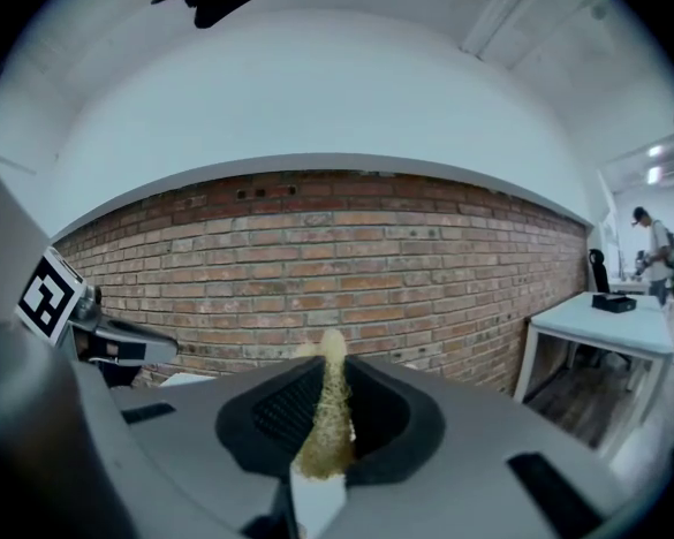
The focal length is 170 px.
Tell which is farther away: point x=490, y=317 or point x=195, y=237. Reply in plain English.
point x=490, y=317

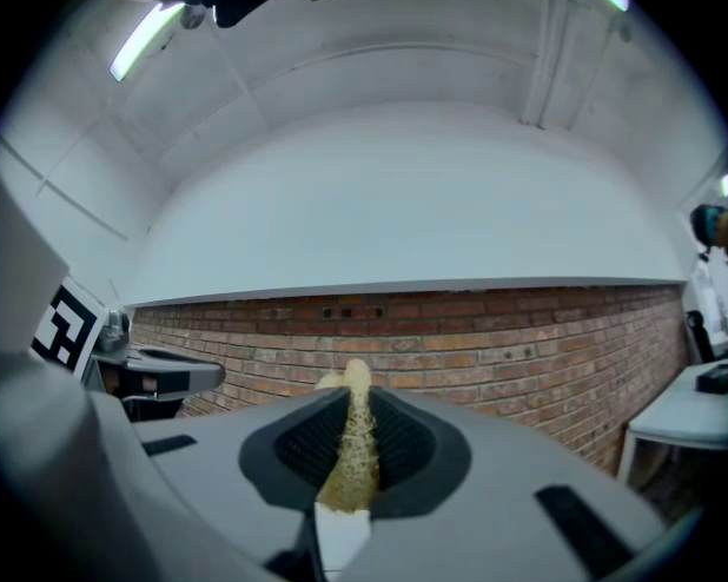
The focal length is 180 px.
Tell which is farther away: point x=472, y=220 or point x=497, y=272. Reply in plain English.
point x=472, y=220

